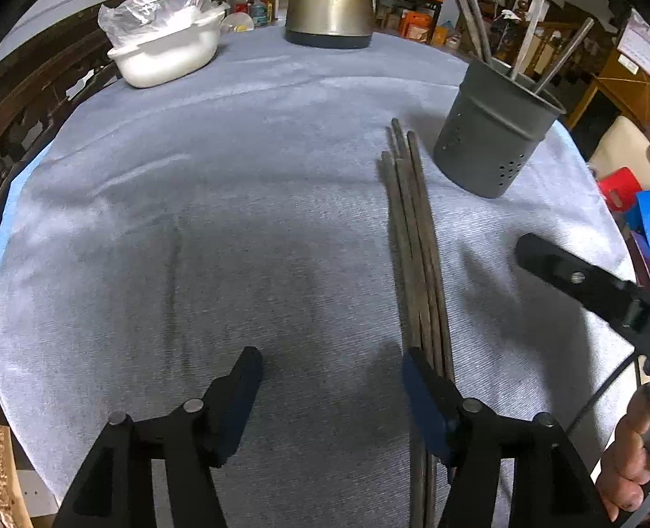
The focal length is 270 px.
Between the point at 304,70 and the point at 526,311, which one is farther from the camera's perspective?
the point at 304,70

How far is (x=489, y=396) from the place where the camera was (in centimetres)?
11.8

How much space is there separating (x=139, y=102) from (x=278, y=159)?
0.812 feet

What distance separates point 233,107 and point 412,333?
0.249 metres

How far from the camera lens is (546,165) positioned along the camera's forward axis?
0.246 m

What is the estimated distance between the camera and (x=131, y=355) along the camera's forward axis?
0.114m

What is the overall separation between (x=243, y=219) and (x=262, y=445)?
4.91 inches

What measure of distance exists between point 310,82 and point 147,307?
0.279 m

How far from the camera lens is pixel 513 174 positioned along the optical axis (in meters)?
0.166

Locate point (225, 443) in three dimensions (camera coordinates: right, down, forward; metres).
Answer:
(-0.029, 0.051, 0.063)

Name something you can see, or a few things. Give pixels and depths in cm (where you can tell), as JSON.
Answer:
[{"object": "brass kettle", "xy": [328, 11]}, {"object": "grey perforated utensil holder", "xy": [491, 132], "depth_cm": 14.4}, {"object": "grey-blue tablecloth", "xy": [197, 198], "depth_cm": 16.5}, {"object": "carved wooden rail", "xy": [14, 109]}, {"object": "white bowl", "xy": [166, 51]}]

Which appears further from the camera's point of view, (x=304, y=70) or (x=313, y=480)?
(x=304, y=70)

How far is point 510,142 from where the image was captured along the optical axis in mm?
141

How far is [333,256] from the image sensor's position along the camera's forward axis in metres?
0.152

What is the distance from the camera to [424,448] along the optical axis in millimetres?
105

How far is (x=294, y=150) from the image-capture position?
194 millimetres

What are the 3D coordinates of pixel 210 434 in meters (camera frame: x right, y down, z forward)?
(-0.033, 0.048, 0.062)
